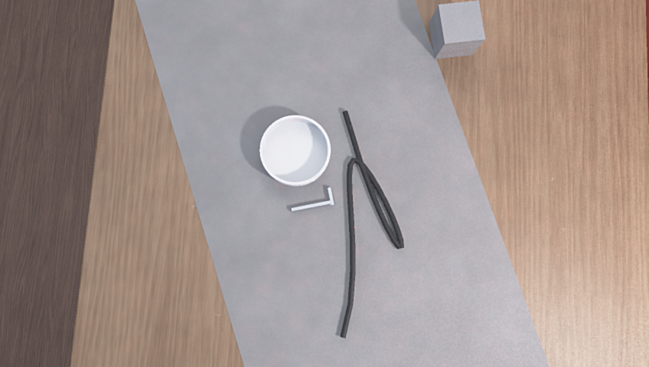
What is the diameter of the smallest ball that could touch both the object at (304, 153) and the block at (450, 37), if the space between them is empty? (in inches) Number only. 5.8
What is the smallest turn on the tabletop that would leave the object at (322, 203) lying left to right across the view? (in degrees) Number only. 11
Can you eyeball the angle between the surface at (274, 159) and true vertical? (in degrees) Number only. 90
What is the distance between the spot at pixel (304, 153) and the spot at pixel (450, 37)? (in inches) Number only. 7.4
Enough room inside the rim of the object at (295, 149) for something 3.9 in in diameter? No
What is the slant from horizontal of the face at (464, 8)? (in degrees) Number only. 0
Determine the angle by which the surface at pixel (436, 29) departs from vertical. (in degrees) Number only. 0
